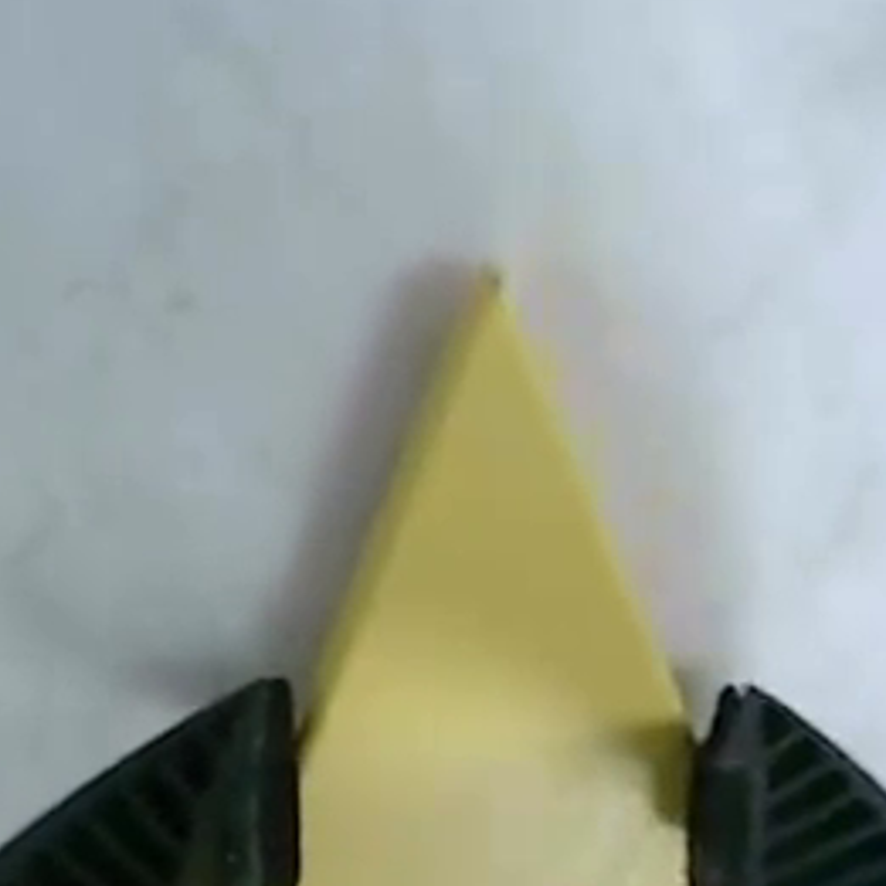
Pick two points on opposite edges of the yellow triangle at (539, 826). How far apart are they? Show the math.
Real span ~ 3.3 cm
Edges: (303, 758), (684, 868)
Apparent span = sqrt((684 - 303)**2 + (868 - 758)**2) = 397 px
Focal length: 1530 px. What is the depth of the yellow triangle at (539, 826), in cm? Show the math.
Depth = focal length * real span / apparent span = 1530 * 3.3 / 397 = 12.7 cm
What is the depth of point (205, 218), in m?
0.110
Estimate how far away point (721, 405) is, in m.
0.114
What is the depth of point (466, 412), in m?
0.111
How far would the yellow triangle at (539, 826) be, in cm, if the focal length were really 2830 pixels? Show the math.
Depth = focal length * real span / apparent span = 2830 * 3.3 / 397 = 23.5 cm
